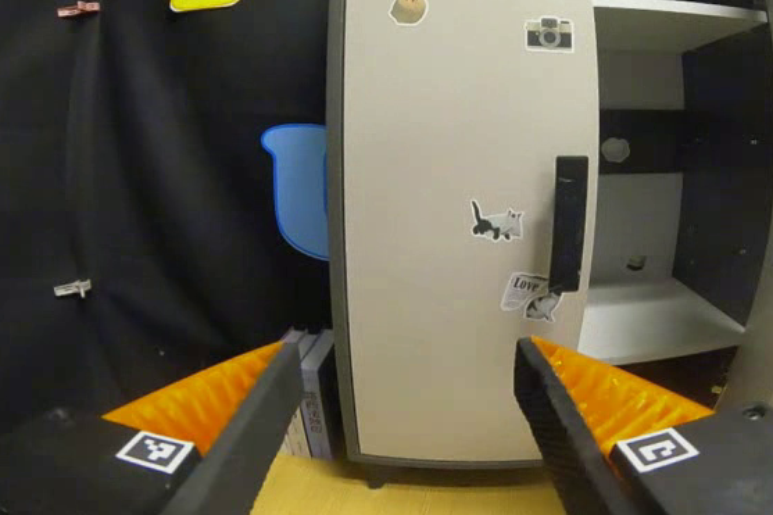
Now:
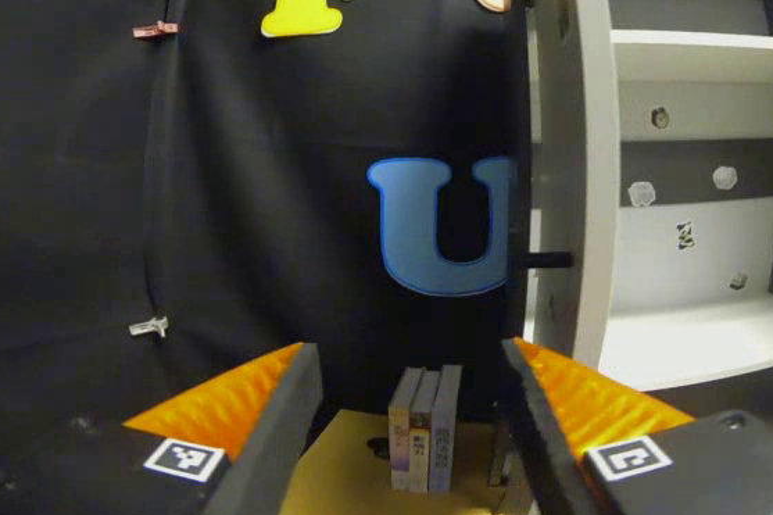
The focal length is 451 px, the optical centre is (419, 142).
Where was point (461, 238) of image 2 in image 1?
hidden
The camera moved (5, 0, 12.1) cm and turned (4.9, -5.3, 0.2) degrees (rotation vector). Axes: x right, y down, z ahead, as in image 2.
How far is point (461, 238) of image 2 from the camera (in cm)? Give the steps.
In image 1: hidden, so can't triangulate
Depth by eye ≈ 87.2 cm
